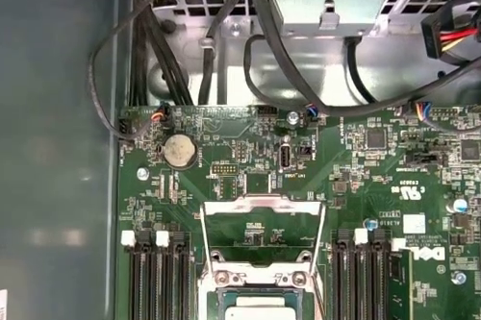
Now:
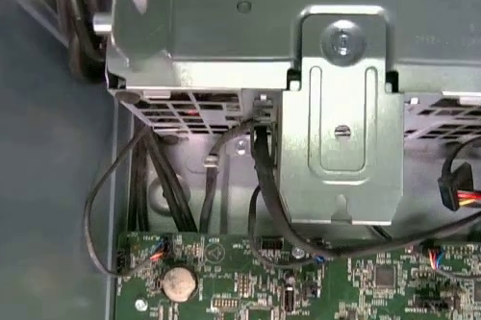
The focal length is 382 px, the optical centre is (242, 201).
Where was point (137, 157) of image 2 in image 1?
[136, 43]
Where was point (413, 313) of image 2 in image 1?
[404, 172]
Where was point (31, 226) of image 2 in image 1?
[41, 30]
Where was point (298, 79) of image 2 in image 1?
out of view
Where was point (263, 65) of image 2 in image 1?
out of view
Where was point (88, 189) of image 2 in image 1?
[92, 44]
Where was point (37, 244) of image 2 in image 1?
[47, 53]
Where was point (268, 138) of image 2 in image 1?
out of view
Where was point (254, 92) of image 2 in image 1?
out of view
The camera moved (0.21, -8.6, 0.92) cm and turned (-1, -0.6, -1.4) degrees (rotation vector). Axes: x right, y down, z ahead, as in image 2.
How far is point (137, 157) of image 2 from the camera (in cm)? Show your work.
Same point in image 1: (136, 43)
Lens distortion: small
Without the rotation = (136, 43) rotated by (1, 0.6, 1.4) degrees = (144, 33)
Disparity in y = 33 - 157 = -124 px
Pixels from centre = 33 - 201 = -168 px
Depth = (focal length * move down - pixels from centre * move ahead) / disparity = (382 * (-8.6) - (-168) * 0.92) / (-124) = (-3285.2 - (-154.56)) / (-124) = -3130.64 / (-124) = 25.2 cm
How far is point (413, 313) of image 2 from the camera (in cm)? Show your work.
Same point in image 1: (404, 172)
Lens distortion: small
Without the rotation = (404, 172) rotated by (1, 0.6, 1.4) degrees = (410, 169)
Disparity in y = 169 - 313 = -144 px
Pixels from centre = 169 - 201 = -32 px
Depth = (focal length * move down - pixels from centre * move ahead) / disparity = (382 * (-8.6) - (-32) * 0.92) / (-144) = (-3285.2 - (-29.44)) / (-144) = -3255.76 / (-144) = 22.6 cm
